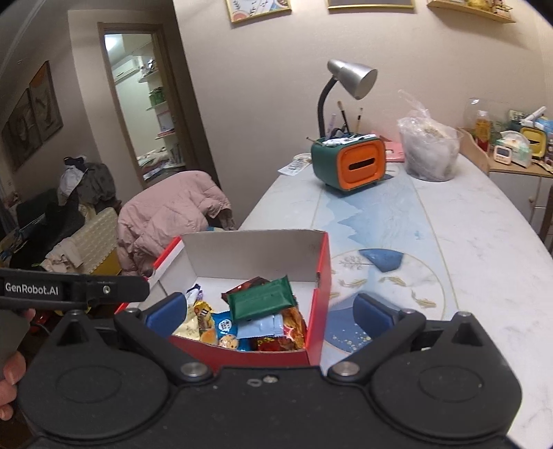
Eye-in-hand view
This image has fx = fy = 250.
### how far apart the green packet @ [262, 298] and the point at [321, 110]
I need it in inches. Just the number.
32.6

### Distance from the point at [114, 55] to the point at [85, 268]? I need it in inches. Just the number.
120.0

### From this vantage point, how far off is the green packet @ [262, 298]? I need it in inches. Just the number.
12.4

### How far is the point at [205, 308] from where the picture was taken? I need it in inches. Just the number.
15.6

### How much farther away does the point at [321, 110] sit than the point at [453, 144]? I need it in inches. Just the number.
11.3

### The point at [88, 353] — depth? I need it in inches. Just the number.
2.1

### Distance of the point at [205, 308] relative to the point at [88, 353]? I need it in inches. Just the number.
14.1

